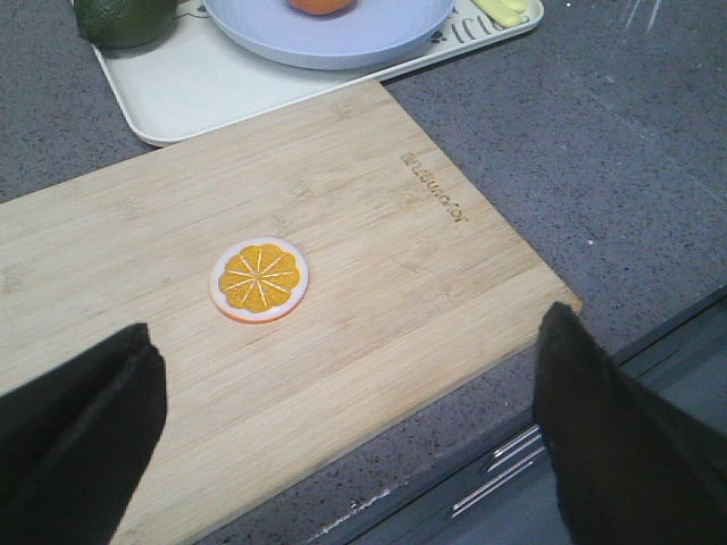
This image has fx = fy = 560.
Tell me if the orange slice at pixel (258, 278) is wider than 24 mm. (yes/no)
yes
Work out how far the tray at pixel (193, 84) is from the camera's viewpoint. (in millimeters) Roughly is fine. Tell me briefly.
The tray at pixel (193, 84) appears at a camera distance of 448 mm.
